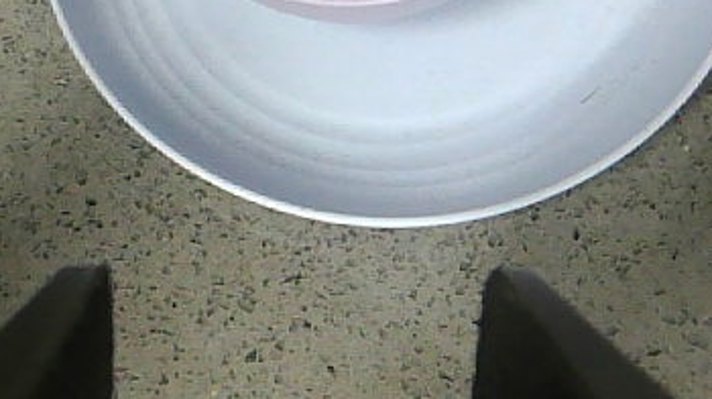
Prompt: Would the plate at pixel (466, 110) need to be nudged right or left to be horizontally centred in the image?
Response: Left.

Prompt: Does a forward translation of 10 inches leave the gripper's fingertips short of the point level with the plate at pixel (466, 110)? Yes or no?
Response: No.

